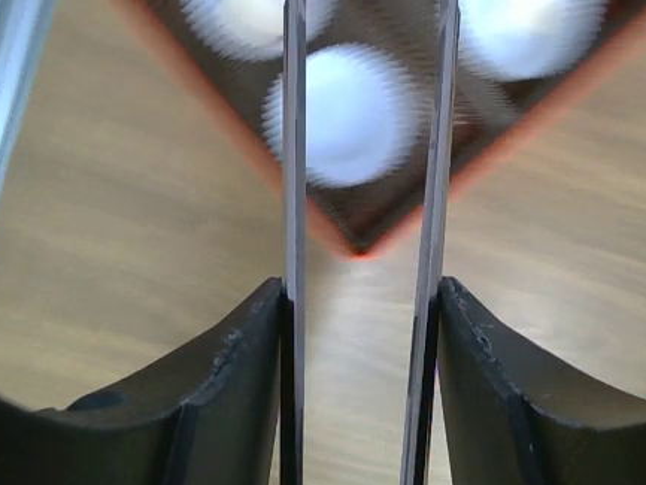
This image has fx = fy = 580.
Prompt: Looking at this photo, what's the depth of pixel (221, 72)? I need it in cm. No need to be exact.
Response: Roughly 30 cm.

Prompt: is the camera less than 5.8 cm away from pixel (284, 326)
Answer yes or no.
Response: No.

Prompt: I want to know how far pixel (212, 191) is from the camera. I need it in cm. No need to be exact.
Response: Roughly 35 cm.

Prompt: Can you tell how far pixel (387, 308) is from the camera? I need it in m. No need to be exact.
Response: Roughly 0.36 m.

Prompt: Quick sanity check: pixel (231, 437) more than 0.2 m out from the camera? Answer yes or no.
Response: No.

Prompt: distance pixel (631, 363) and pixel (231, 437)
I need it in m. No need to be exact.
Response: Roughly 0.35 m.

